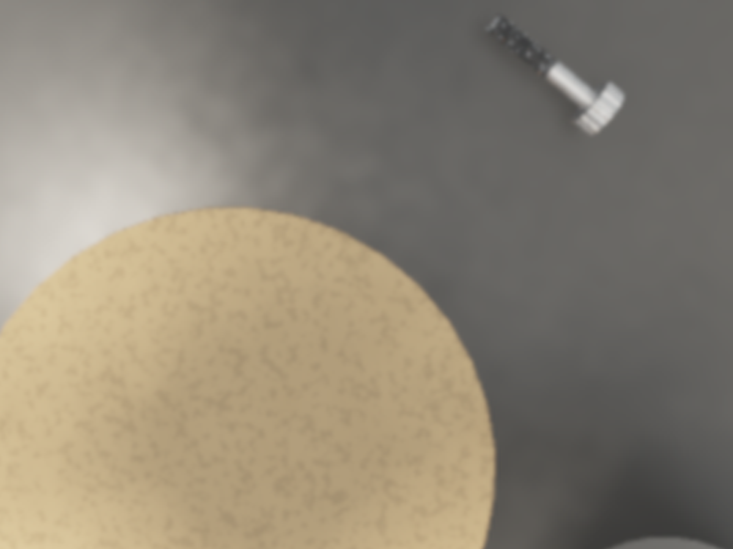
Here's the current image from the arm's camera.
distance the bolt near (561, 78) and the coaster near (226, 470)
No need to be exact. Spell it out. ninety-three millimetres
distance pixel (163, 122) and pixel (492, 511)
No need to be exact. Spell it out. ninety-six millimetres
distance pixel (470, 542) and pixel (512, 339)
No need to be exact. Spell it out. thirty-eight millimetres
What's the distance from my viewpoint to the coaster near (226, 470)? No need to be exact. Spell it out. two hundred twenty-eight millimetres
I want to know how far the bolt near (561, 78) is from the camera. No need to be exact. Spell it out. two hundred twenty-five millimetres
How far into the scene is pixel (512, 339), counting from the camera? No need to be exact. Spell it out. two hundred thirty-five millimetres
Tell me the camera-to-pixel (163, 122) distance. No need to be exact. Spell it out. two hundred twenty-four millimetres
